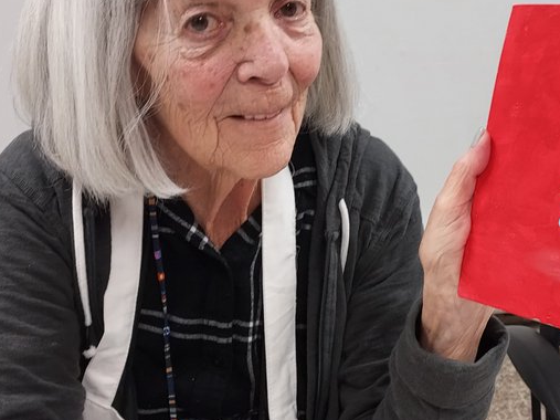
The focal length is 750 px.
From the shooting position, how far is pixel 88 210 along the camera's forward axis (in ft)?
3.05

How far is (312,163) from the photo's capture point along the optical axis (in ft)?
3.38

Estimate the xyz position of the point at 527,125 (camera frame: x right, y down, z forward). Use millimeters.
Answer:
(236, -80, 698)

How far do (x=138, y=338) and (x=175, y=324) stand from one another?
50 mm

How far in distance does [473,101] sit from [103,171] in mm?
1724

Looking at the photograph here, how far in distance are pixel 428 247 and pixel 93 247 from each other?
0.41 m

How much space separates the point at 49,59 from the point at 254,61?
254 millimetres

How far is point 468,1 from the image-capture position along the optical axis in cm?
224

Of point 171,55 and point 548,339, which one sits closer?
point 171,55

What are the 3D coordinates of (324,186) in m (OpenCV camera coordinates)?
(0.06, -0.03, 0.99)

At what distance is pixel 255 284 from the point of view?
1.00 m

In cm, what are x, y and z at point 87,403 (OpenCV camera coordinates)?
(-24, 25, 99)

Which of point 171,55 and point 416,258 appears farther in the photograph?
point 416,258

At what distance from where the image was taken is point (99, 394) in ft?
3.20

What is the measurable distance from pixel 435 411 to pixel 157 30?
0.53 m

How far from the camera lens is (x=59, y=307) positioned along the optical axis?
91cm

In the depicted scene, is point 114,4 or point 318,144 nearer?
point 114,4

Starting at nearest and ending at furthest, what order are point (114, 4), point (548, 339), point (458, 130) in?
point (114, 4)
point (548, 339)
point (458, 130)

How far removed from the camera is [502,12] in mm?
2279

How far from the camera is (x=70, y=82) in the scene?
0.88m

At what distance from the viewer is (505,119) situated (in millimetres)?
715

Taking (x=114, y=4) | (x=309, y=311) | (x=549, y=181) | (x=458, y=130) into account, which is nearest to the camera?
(x=549, y=181)

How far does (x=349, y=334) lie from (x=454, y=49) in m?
1.51
